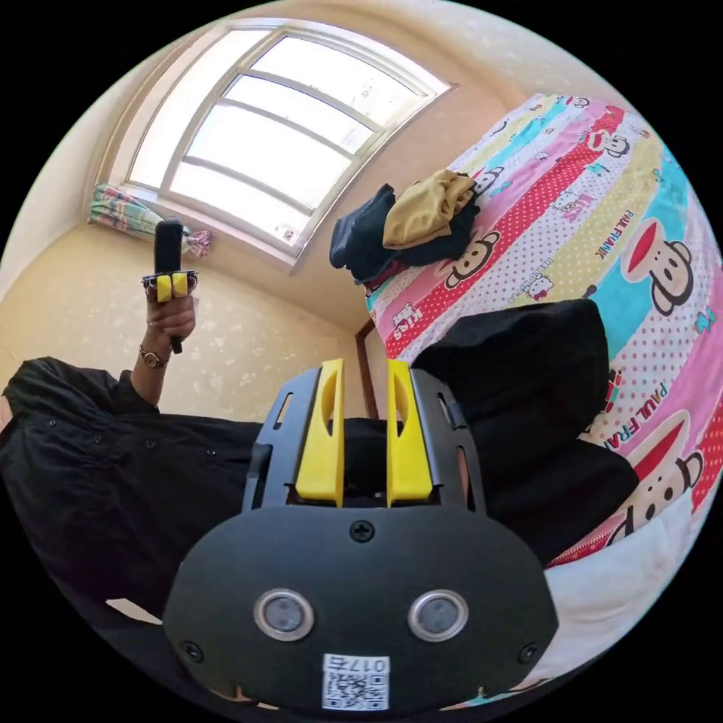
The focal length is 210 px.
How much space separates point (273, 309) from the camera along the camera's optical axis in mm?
1644

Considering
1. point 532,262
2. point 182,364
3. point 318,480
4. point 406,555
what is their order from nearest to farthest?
point 406,555 < point 318,480 < point 532,262 < point 182,364

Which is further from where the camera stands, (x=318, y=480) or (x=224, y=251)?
(x=224, y=251)

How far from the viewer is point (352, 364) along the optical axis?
200.9 cm

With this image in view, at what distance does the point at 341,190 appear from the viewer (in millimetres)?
1177

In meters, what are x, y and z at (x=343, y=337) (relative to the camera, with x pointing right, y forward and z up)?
(-0.147, 2.136, 0.344)

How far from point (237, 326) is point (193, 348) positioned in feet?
1.22

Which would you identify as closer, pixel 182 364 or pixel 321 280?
pixel 182 364

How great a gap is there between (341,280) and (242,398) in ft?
4.03

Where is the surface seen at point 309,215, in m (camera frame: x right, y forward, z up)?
(-0.373, 1.346, 1.205)

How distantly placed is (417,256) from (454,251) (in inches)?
4.77

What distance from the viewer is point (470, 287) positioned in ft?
1.47

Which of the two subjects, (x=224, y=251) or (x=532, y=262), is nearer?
(x=532, y=262)

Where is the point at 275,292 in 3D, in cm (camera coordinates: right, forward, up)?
(-73.5, 171.4, 69.8)

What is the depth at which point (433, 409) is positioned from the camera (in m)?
0.09

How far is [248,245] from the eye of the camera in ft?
4.31

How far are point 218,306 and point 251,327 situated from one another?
29.6 centimetres

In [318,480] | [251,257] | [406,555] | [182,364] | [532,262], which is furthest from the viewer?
[251,257]

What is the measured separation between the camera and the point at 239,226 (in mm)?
1306

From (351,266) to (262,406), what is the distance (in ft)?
3.16

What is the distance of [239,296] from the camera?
1.45m

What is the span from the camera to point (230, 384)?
1.13 m

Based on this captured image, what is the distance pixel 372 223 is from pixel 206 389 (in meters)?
1.15
